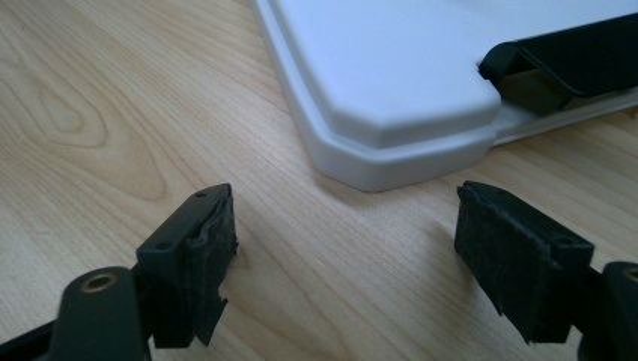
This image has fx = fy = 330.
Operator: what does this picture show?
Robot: A wrist camera view of two open black gripper fingers over a wood-grain surface, with the corner of a white plastic item ahead of them.
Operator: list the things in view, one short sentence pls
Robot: A white plastic object with a black part on it, two black gripper fingers, and a wood-grain surface.
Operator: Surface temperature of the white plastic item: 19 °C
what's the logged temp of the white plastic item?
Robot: 19 °C
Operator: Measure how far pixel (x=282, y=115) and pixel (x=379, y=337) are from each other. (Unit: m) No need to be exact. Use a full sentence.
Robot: In the real scene, pixel (x=282, y=115) and pixel (x=379, y=337) are separated by 0.09m, point to point.
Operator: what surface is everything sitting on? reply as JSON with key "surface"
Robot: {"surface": "light wood-grain tabletop"}
